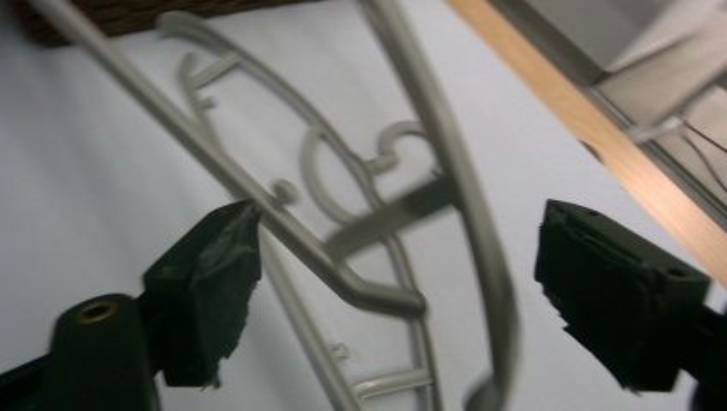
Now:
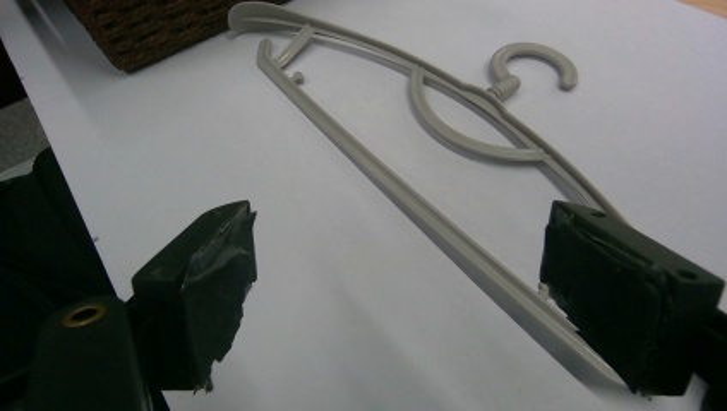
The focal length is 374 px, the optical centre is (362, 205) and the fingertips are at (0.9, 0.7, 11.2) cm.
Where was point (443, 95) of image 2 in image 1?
[331, 154]
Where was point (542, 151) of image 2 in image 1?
[390, 229]
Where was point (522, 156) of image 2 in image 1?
[371, 231]
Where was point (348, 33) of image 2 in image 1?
[269, 70]
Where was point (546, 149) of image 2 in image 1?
[393, 228]
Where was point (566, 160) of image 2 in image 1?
[405, 243]
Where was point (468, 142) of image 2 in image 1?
[333, 208]
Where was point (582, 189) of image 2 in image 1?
[406, 273]
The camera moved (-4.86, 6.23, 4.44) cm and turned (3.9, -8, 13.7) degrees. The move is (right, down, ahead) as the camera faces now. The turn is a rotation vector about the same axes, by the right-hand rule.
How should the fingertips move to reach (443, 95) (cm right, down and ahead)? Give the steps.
Match in image 1: (331, 154)
Lens distortion: small
With the camera's turn undone = (331, 154) rotated by (-3.9, 8, -13.7) degrees = (375, 182)
Disparity in y = 182 − 95 = 87 px
Pixels from centre = 182 − 205 = -23 px
Depth = (focal length × move down − pixels from centre × move ahead) / disparity = (374 × 6.23 − (-23) × 4.44) / 87 = (2330.02 − (-102.12)) / 87 = 2432.14 / 87 = 28.0 cm
Right of the camera = (x − centre x) × depth / focal length = (443 − 362) × 28.0 / 374 = 6.1 cm
Down from the camera = (y − centre y) × depth / focal length = (95 − 205) × 28.0 / 374 = -8.2 cm
Offset = (right, down, depth) − fingertips = (6.1, -8.2, 28.0) − (0.9, 0.7, 11.2) = (5.2, -8.9, 16.8) cm
Would closing now pinch that exact spot? no
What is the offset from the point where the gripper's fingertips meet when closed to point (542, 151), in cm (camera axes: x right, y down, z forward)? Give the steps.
Match in image 1: (390, 229)
Lens distortion: small
With the camera's turn undone = (390, 229) rotated by (-3.9, 8, -13.7) degrees = (451, 241)
Disparity in x = 451 − 542 = -91 px
Pixels from centre = 451 − 362 = 89 px
Depth = (focal length × move right − pixels from centre × move ahead) / disparity = (374 × (-4.86) − 89 × 4.44) / (-91) = (-1817.64 − 395.16) / (-91) = -2212.8 / (-91) = 24.3 cm
Right of the camera = (x − centre x) × depth / focal length = (542 − 362) × 24.3 / 374 = 11.7 cm
Down from the camera = (y − centre y) × depth / focal length = (151 − 205) × 24.3 / 374 = -3.5 cm
Offset = (right, down, depth) − fingertips = (11.7, -3.5, 24.3) − (0.9, 0.7, 11.2) = (10.8, -4.2, 13.1) cm
Would closing now pinch that exact spot? no
